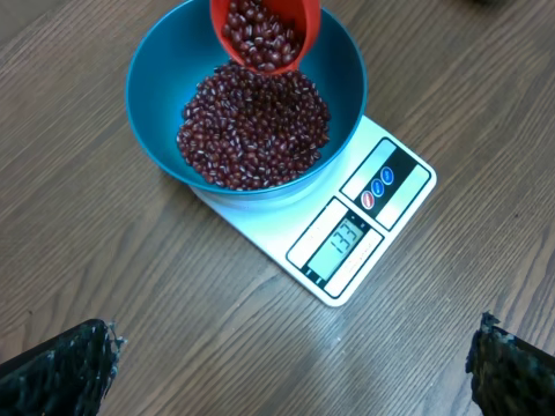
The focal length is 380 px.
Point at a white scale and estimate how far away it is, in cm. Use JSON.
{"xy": [324, 224], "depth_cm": 31.2}
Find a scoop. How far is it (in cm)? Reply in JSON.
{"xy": [306, 16], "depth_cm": 19.6}
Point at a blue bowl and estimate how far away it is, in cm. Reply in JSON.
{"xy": [180, 52], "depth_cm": 29.8}
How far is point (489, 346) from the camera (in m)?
0.090
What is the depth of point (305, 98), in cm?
31.3
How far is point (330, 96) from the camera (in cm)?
31.4
